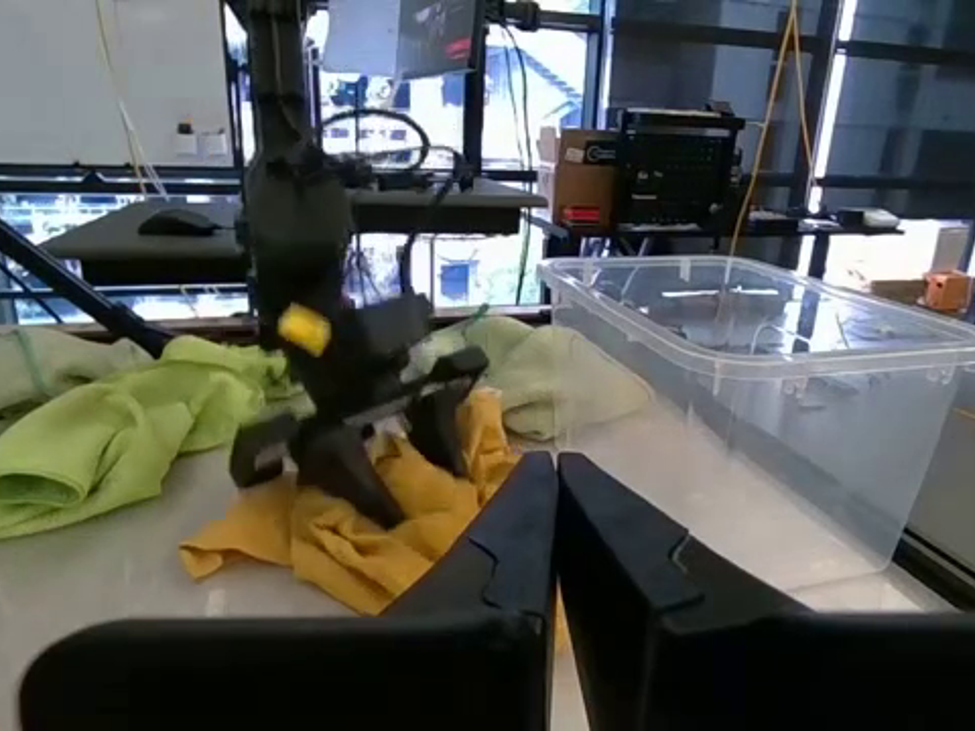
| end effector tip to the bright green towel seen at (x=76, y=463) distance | 433 mm |
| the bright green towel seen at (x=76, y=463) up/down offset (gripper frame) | 154 mm down |
